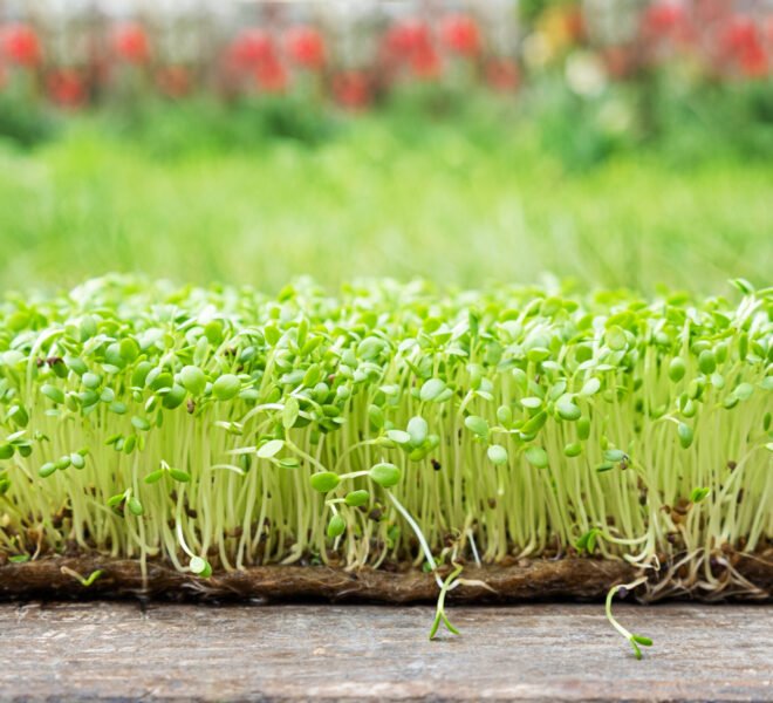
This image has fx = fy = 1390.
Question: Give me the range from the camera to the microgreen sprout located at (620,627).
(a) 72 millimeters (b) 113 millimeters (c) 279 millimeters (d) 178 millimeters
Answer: (c) 279 millimeters

